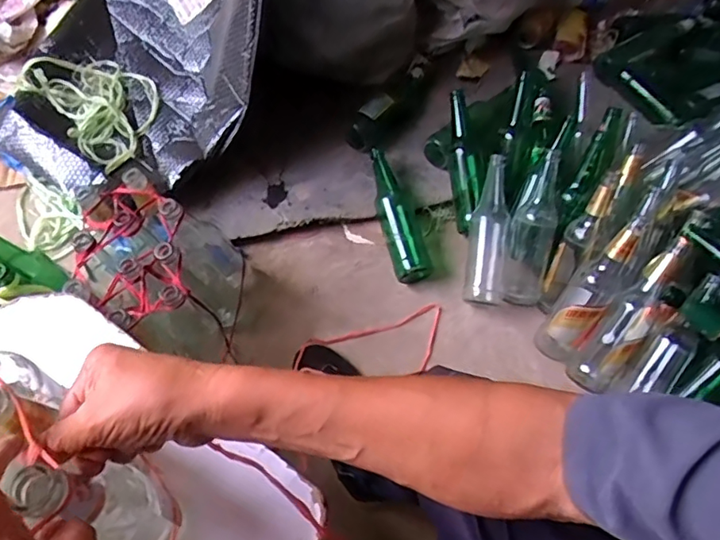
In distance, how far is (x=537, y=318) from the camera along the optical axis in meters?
0.925

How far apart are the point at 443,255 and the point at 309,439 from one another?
2.258 ft

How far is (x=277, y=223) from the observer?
986 mm

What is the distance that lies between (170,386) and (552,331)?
682mm

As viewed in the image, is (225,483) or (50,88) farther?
(50,88)

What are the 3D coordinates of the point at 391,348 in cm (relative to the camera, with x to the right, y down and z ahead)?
(5.3, 13.1, 91.0)

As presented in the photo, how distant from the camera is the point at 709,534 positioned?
0.265m

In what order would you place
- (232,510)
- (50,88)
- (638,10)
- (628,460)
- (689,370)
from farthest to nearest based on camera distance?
(638,10)
(50,88)
(689,370)
(232,510)
(628,460)

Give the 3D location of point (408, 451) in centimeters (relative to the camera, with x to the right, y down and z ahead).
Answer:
(3.0, 11.2, 33.5)

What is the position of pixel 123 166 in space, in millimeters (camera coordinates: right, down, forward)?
(-411, -180, 949)

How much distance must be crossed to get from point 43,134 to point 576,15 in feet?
3.746

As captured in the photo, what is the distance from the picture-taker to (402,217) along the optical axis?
3.266 feet

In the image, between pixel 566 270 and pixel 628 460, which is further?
pixel 566 270

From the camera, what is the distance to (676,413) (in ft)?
0.967

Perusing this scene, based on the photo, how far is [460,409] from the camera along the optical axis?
0.333 meters

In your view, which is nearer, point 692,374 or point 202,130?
point 692,374

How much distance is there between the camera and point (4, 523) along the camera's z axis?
0.261 m

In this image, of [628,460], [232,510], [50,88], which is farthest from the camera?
[50,88]

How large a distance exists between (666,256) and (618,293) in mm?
84

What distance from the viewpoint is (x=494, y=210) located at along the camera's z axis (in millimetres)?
922

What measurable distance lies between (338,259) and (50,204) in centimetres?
52.1

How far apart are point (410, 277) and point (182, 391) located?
0.643 metres

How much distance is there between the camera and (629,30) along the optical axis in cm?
135.5
